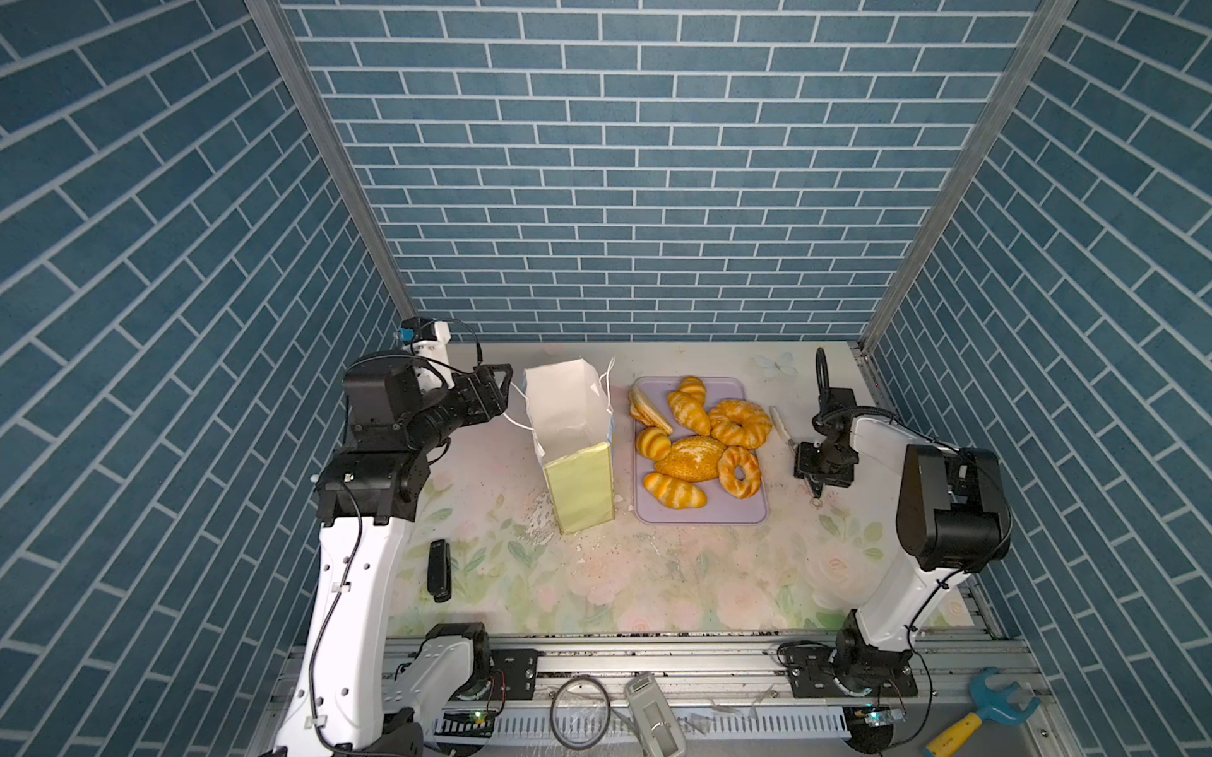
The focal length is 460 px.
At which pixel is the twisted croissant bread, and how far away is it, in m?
(688, 404), 1.035 m
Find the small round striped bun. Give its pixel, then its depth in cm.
(654, 443), 96.8 cm
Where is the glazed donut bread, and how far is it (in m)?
(742, 457), 0.960 m
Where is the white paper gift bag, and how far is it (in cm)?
(568, 414), 97.5 cm
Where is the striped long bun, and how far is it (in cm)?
(676, 494), 92.1 cm
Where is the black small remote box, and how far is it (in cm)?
(439, 581), 81.3 cm
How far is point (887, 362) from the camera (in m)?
1.213
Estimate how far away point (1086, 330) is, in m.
0.674
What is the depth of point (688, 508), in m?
0.921
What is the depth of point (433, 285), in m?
1.143
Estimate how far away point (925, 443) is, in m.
0.569
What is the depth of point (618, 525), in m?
0.925
